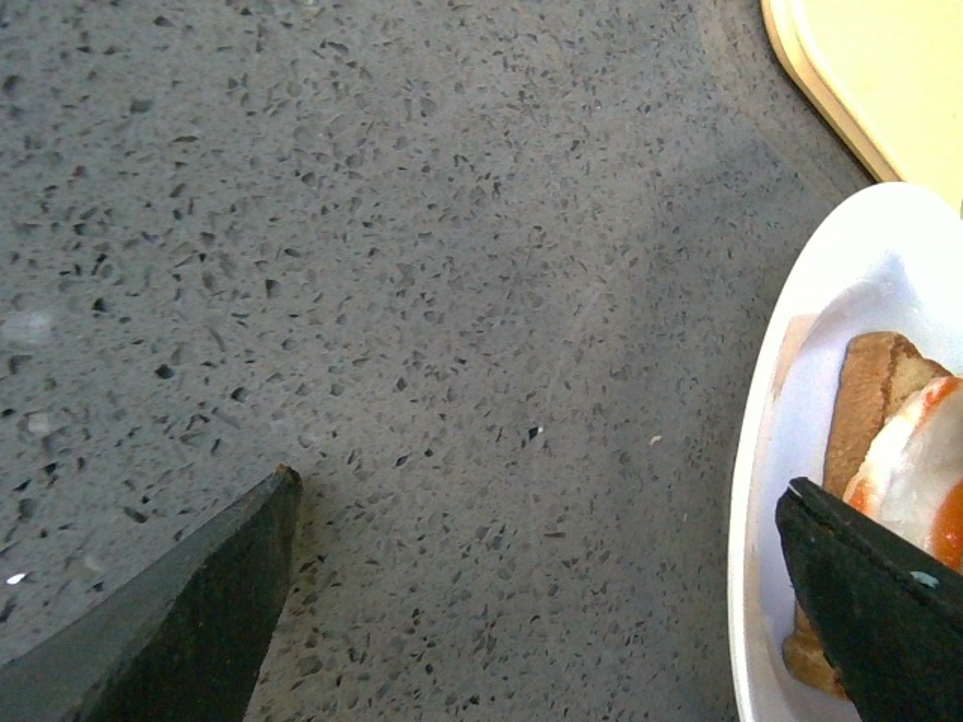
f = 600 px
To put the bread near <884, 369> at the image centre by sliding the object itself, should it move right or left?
Left.
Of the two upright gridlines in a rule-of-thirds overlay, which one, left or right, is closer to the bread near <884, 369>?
Right.
